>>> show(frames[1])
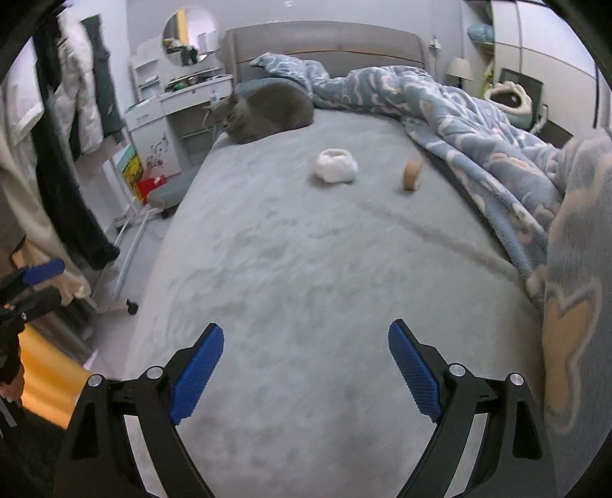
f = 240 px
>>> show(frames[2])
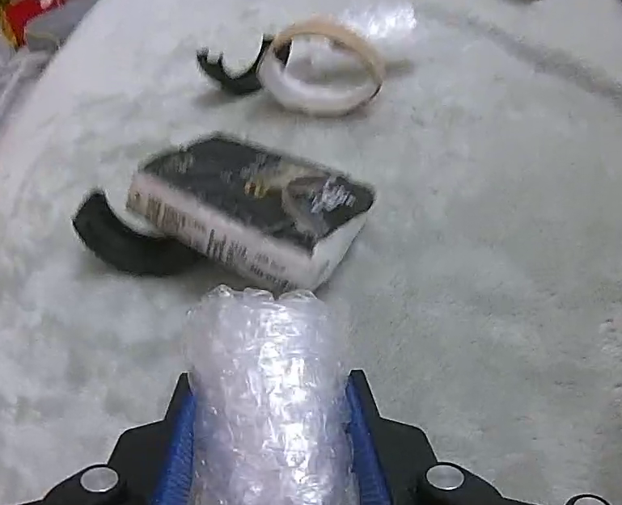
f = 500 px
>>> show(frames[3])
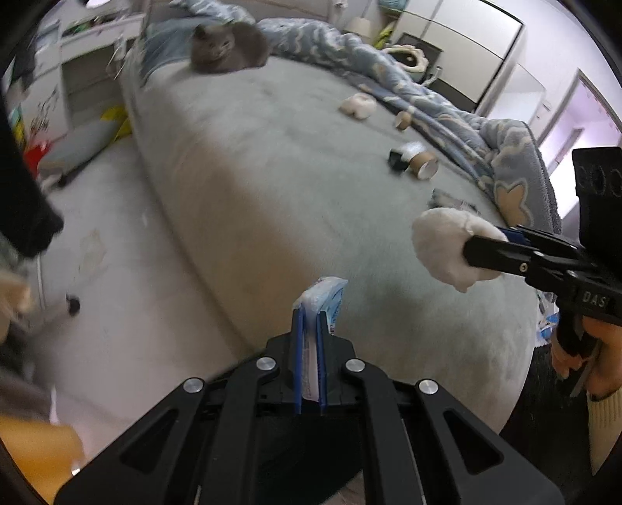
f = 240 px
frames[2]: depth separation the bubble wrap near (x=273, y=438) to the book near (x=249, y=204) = 5.9 cm
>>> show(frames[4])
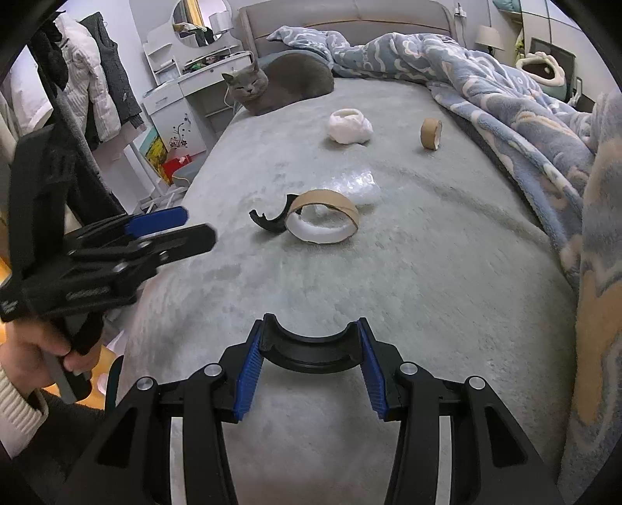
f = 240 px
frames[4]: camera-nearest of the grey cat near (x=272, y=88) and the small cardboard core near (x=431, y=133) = The small cardboard core
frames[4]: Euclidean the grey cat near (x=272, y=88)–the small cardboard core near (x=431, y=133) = 47.5 cm
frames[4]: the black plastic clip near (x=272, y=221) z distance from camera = 21.2 cm
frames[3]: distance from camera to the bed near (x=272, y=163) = 26.0 cm
